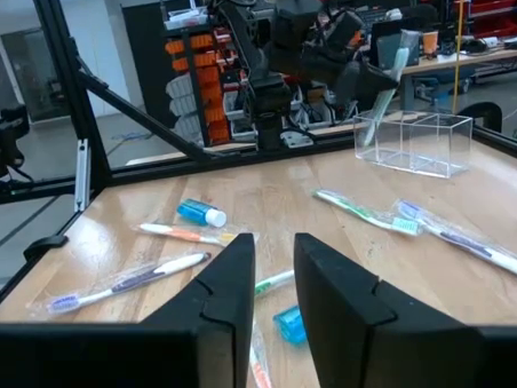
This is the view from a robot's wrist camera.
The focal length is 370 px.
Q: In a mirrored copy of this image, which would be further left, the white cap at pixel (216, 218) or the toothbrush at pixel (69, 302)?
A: the white cap
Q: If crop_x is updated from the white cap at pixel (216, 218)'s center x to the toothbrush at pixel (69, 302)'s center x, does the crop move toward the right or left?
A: left
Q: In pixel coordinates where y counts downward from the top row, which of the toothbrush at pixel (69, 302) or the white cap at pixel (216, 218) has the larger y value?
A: the toothbrush
